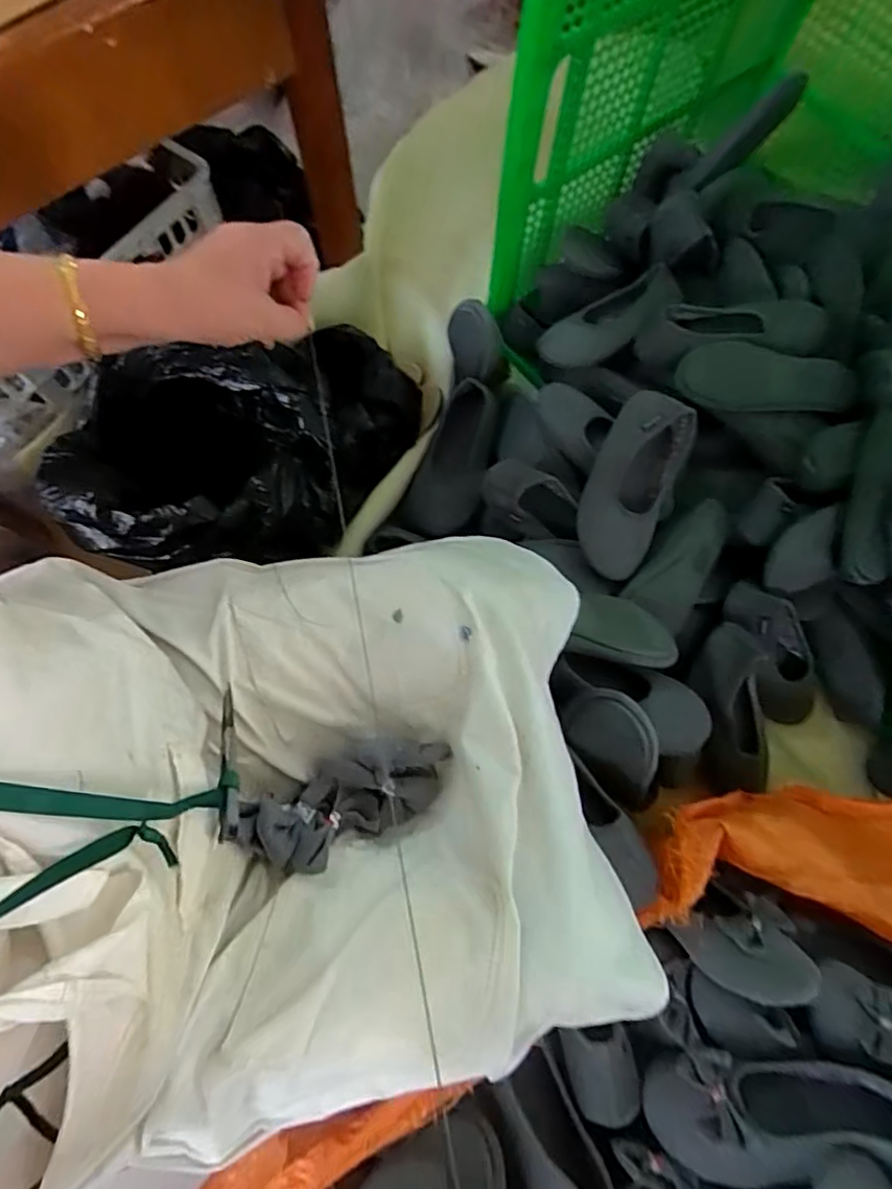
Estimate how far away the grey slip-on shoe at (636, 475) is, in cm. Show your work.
Edge pixels: (668, 396), (599, 574)
Actual size parallel to the image plane ≈ 24.0 cm
Size in the image = √((668 - 599)² + (574 - 396)²) = 191 px
Focal length ≈ 590 px
Distance = focal length · actual size / size in the image = 590 · 24.0 / 191 = 74.1 cm
